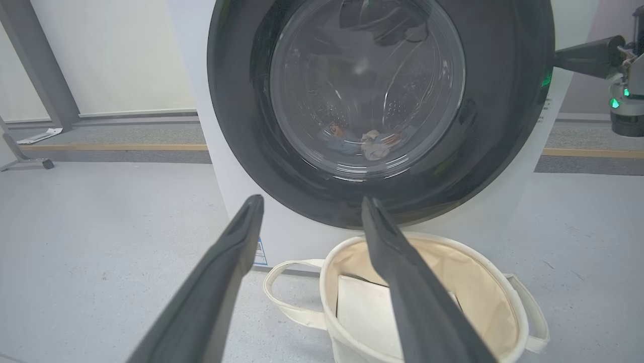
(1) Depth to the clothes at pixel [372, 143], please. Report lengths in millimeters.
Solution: 512 mm.
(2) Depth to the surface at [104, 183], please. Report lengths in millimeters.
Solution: 1220 mm.
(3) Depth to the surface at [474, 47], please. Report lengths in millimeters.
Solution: 315 mm.
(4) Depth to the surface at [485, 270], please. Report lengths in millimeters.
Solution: 418 mm.
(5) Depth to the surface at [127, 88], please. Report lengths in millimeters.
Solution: 1555 mm.
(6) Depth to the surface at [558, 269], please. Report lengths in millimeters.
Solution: 633 mm.
